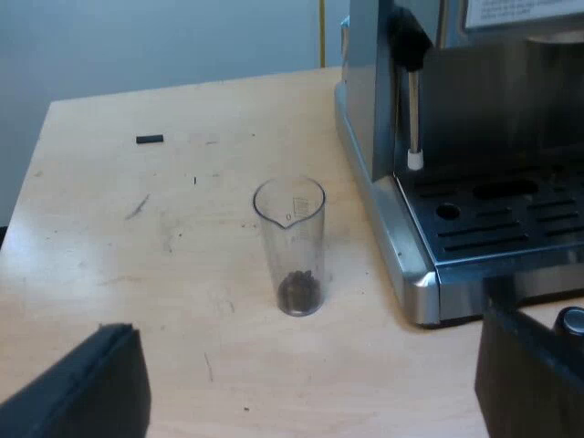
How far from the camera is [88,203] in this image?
0.58m

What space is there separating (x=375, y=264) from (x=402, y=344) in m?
0.09

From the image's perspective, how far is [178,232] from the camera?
53.8 cm

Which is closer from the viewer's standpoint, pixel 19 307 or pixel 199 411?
pixel 199 411

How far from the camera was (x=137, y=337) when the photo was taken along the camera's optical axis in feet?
0.37

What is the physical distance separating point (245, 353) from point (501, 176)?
0.26 meters

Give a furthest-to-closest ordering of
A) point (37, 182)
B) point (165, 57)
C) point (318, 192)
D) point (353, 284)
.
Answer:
point (165, 57) → point (37, 182) → point (353, 284) → point (318, 192)

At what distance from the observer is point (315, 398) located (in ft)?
1.32

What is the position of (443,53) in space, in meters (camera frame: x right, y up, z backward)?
(0.110, 0.137, -0.426)

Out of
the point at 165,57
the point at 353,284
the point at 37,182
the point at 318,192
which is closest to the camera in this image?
the point at 318,192

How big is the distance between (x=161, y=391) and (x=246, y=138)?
1.066ft

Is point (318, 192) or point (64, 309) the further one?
point (64, 309)

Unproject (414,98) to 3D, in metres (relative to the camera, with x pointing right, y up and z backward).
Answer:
(0.087, 0.101, -0.417)

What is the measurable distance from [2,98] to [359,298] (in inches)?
39.99

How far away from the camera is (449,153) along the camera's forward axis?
486mm

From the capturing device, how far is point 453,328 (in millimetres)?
438

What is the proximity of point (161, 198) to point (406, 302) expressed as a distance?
0.938ft

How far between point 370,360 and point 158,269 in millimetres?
211

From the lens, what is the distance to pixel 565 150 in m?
0.50

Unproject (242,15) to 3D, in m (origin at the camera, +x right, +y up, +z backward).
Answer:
(-0.113, 0.433, -1.108)

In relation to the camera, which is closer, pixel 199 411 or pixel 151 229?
pixel 199 411

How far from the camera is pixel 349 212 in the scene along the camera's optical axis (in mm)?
541

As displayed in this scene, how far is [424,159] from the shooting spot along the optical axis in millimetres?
485
